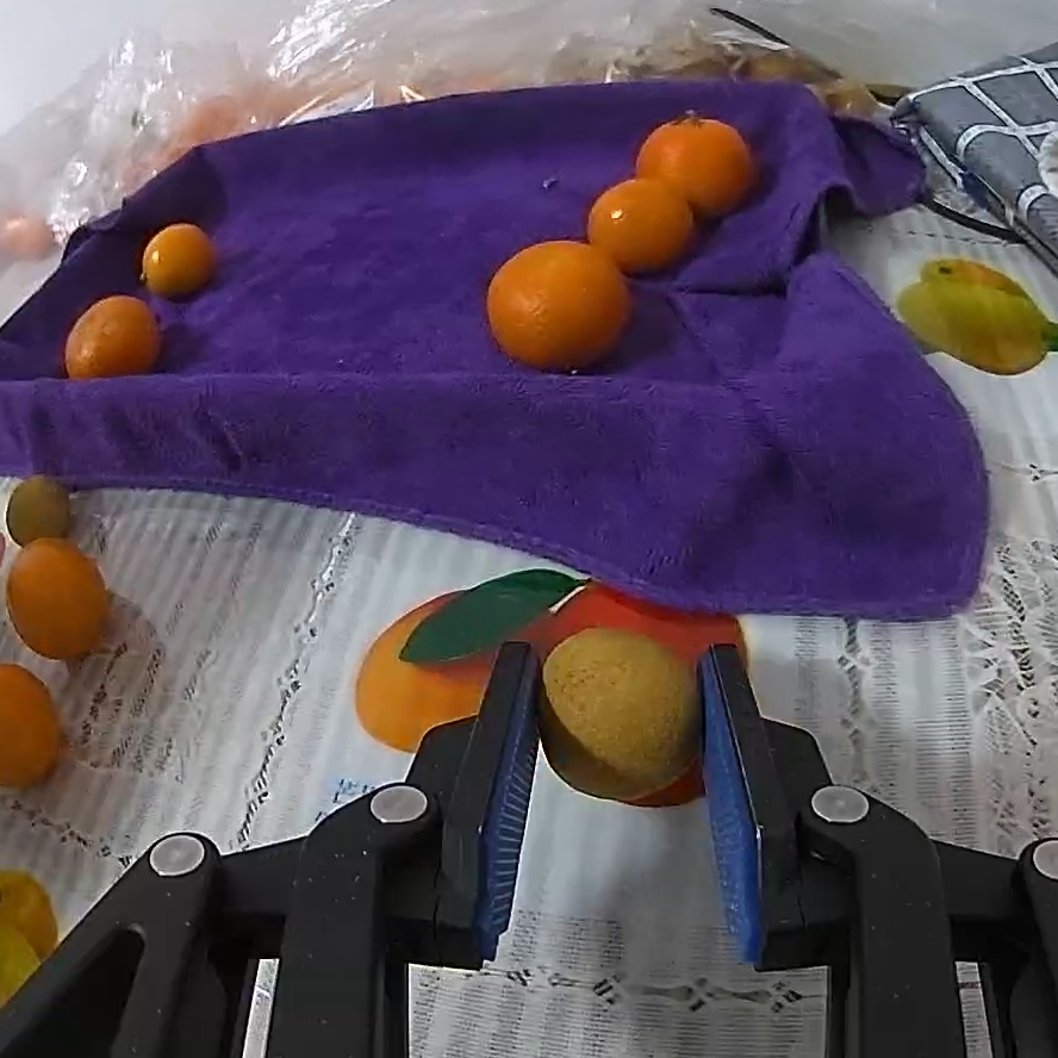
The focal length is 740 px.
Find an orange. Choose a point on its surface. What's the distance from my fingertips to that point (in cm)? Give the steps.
Where the fingertips would meet: at (624, 682), depth ≈ 12.9 cm
Orange: at (554, 299), depth ≈ 18.9 cm
Forward = object depth - fingertip depth = 18.9 - 12.9 = 6.0 cm
Right of the fingertips ≈ -1.8 cm
Down from the fingertips ≈ -8.4 cm
Total distance = sqrt(forward^2 + right^2 + down^2) = sqrt(6.0^2 + (-1.8)^2 + (-8.4)^2) = 10.5 cm
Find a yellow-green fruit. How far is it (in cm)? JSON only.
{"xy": [620, 723], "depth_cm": 9.9}
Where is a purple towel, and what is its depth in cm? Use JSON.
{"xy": [766, 449], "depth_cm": 14.0}
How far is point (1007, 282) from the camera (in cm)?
22.3
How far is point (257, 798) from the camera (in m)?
0.132
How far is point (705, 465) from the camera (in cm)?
14.2
